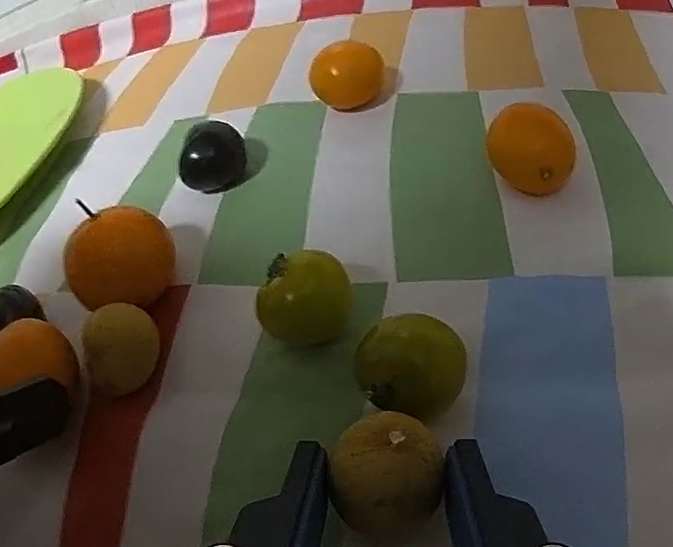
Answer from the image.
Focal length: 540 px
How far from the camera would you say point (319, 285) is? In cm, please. 14.5 cm
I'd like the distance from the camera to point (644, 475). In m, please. 0.113 m
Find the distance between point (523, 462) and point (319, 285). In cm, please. 7.1 cm
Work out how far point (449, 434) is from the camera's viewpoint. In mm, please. 133 mm
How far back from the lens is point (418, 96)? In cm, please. 24.0 cm
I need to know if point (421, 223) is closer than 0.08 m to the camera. No
